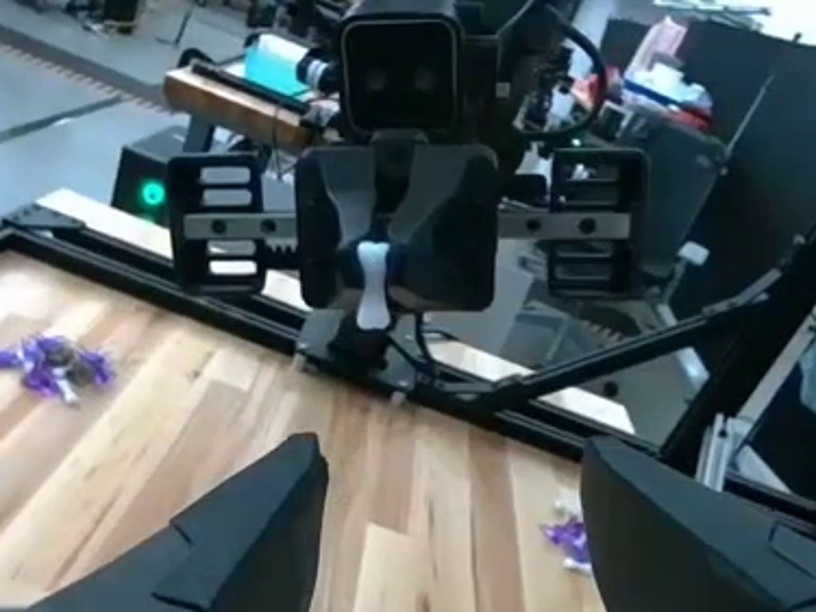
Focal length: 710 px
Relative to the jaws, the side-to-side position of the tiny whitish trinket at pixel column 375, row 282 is 0.017 metres left.
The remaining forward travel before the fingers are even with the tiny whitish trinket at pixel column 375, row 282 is 0.114 metres.
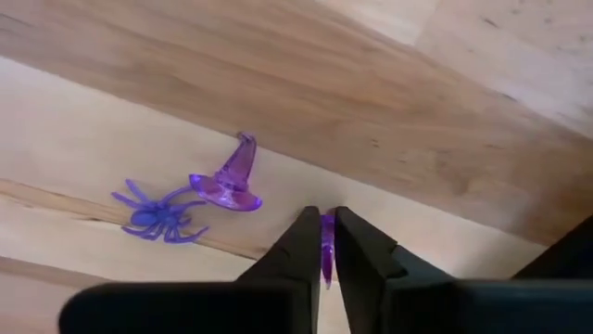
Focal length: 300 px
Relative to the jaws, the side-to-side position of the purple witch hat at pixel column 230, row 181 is 0.034 metres left.
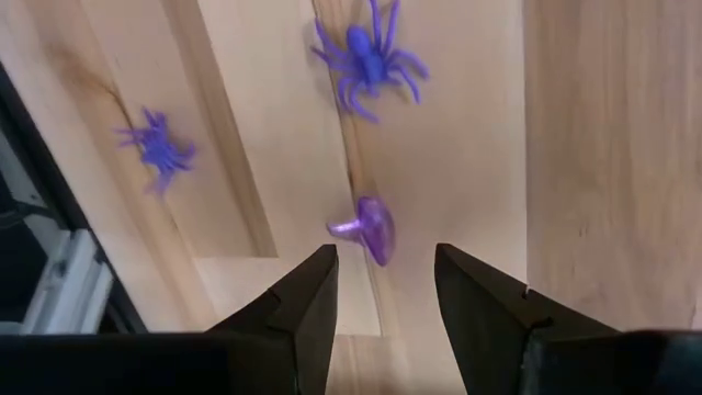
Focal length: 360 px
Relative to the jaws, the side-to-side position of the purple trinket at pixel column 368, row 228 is 0.007 metres left.
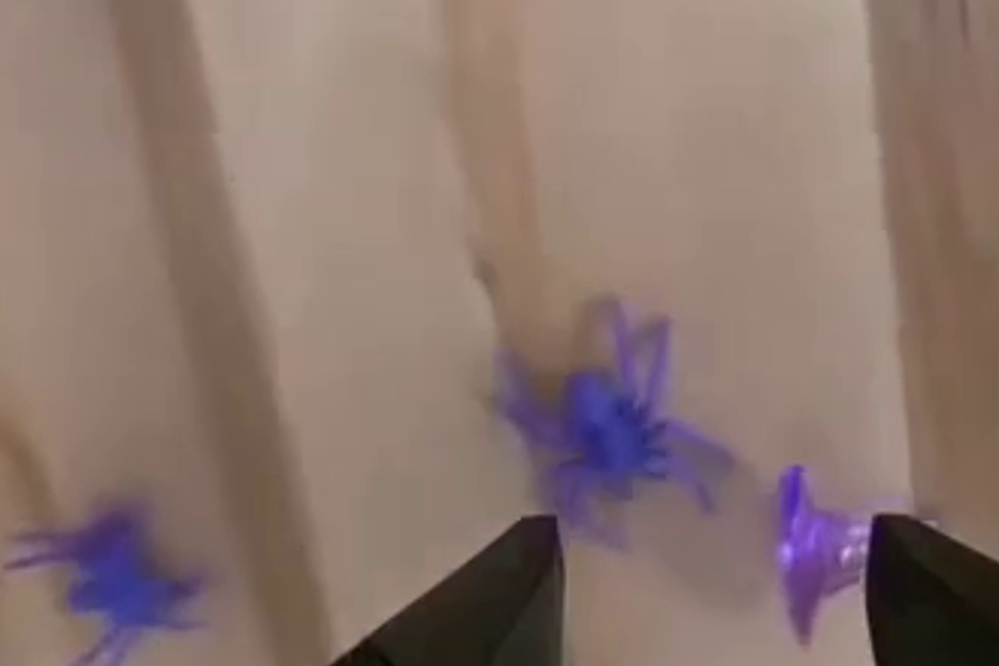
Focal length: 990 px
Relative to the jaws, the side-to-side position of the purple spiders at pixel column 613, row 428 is 0.014 metres left.
